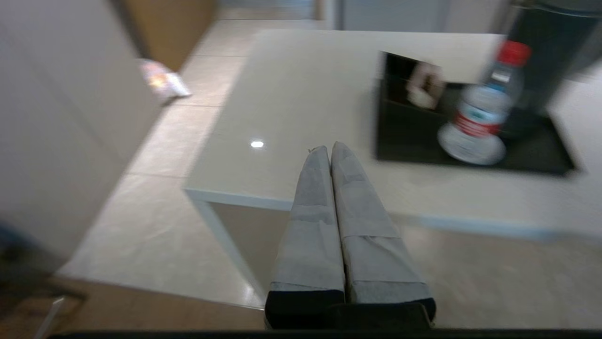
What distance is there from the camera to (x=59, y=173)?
4.493ft

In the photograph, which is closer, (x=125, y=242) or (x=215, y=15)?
(x=125, y=242)

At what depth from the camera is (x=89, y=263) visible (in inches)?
56.30

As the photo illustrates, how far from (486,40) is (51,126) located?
166.7 cm

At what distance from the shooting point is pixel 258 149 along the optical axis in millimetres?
624

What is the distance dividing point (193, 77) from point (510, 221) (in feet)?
7.238

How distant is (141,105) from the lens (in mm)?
1810

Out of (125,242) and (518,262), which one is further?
(125,242)

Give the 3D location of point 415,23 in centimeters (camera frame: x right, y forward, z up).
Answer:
(68.9, 185.6, 90.4)

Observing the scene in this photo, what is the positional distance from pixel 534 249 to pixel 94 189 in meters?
2.087

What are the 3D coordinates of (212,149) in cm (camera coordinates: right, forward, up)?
(-18.7, 63.6, 4.6)

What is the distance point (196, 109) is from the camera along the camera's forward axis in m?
2.002

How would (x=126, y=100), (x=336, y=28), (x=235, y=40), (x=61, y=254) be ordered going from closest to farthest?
(x=61, y=254), (x=126, y=100), (x=336, y=28), (x=235, y=40)

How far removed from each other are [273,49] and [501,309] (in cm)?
126.0

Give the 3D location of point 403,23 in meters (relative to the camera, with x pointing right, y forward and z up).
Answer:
(0.626, 1.876, 0.914)

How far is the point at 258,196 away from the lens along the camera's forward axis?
0.555 m

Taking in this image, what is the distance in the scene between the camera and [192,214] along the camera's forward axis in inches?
60.02

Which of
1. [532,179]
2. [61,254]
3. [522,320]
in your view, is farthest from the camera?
[61,254]

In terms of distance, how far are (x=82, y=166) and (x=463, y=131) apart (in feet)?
5.408

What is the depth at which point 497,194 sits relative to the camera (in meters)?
0.518

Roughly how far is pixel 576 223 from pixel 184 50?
8.108 ft

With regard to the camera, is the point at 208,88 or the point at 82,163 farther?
the point at 208,88

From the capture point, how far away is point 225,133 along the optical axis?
0.661 metres
